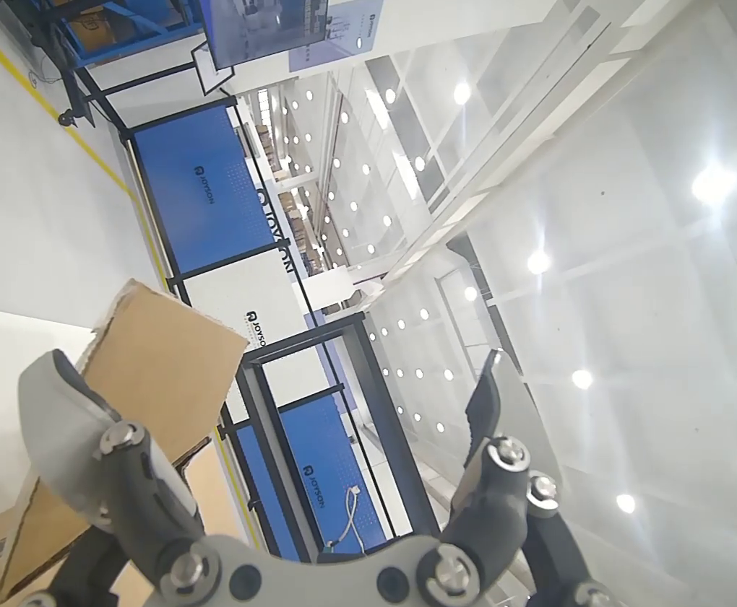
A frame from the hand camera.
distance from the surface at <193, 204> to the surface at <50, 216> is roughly 1.6 m
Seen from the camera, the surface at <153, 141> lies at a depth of 3.1 m.
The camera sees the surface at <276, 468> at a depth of 0.8 m.
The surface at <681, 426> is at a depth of 3.7 m.
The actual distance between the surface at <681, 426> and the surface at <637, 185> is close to 2.5 m.
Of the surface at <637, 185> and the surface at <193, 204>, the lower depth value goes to the surface at <193, 204>.
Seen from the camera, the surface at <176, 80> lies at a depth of 2.9 m.
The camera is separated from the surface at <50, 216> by 1.5 m.
